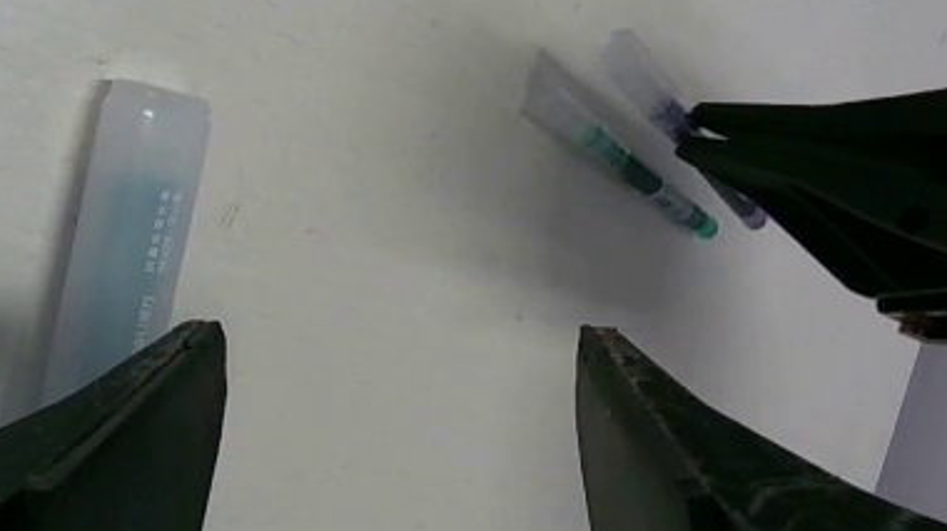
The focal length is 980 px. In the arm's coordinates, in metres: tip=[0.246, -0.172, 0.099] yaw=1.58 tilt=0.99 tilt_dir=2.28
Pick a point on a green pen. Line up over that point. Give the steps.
Green pen: pixel (554, 100)
Spot straight below the gripper: (120, 242)
Gap right in the picture ≈ 0.159 m
Gap up in the picture ≈ 0.007 m
Picture right, in the arm's axes = (cos(yaw), sin(yaw)) = (cos(1.58), sin(1.58)) = (-0.009, 1.000)
Picture up, in the arm's axes = (-sin(yaw), cos(yaw)) = (-1.000, -0.009)
Move = gap right × picture right + gap up × picture up = 0.159 × (-0.009, 1.000) + 0.007 × (-1.000, -0.009) = (-0.008, 0.159) m
New position = tip + move = (0.246, -0.172) + (-0.008, 0.159) = (0.238, -0.013) m
Length of the move = √((-0.008)² + 0.159²) = 0.159 m
Lined up before moving (within 0.02 m)? 0.159 ≥ 0.02, so no
